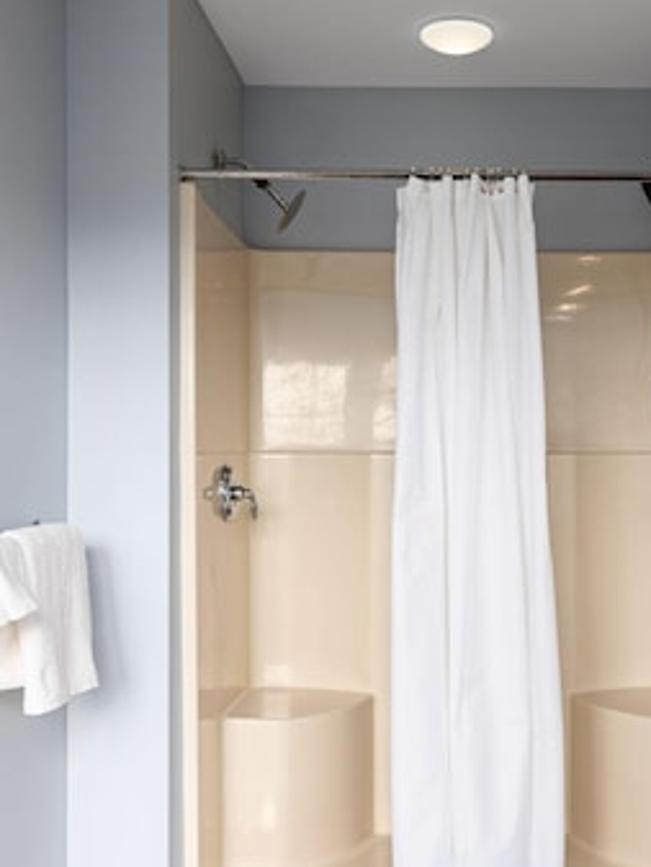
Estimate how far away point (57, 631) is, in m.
2.20
